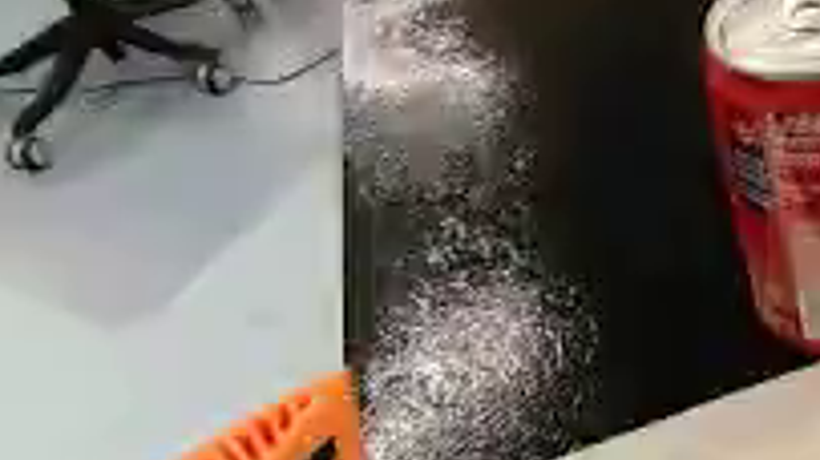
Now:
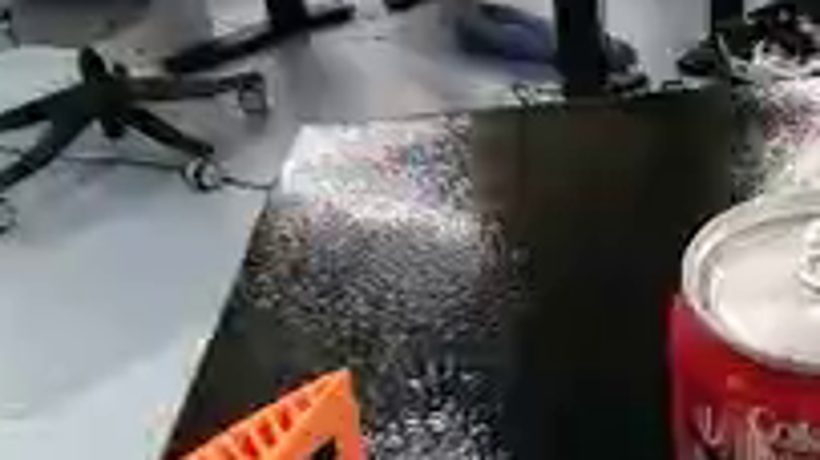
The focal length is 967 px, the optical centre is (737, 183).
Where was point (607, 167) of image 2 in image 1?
out of view
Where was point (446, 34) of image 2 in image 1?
out of view
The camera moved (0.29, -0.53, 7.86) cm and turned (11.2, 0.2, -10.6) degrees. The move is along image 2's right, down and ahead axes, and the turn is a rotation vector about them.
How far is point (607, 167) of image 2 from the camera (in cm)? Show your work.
Match in image 1: out of view, so can't triangulate
Estimated depth ≈ 41.9 cm
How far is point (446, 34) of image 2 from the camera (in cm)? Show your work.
Match in image 1: out of view, so can't triangulate
Estimated depth ≈ 284.6 cm
